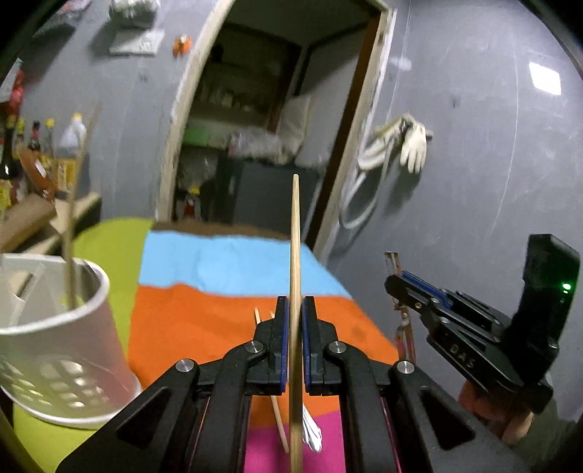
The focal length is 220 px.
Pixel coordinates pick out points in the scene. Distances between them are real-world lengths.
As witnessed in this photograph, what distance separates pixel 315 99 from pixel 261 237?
140.4 centimetres

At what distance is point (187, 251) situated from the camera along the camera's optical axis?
34.0 centimetres

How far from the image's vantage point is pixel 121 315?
7.55 inches

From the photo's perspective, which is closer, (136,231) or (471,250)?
(136,231)

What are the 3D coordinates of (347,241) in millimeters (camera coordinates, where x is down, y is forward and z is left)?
(-21, 1064, -263)

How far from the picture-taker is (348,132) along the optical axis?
35.02 inches

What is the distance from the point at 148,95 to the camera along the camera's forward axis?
1.462ft

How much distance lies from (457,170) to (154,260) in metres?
0.888

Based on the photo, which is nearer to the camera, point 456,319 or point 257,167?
point 456,319

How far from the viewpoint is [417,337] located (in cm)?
71.2

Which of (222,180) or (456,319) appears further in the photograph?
(222,180)

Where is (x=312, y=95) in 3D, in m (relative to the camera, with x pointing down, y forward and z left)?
(-1.137, 1.419, -0.149)

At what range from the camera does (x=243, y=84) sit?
1569 mm

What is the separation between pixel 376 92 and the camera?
30.47 inches

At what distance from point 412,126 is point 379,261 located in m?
0.581

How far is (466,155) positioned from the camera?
55.2 cm

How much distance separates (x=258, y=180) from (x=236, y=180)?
4.62 inches

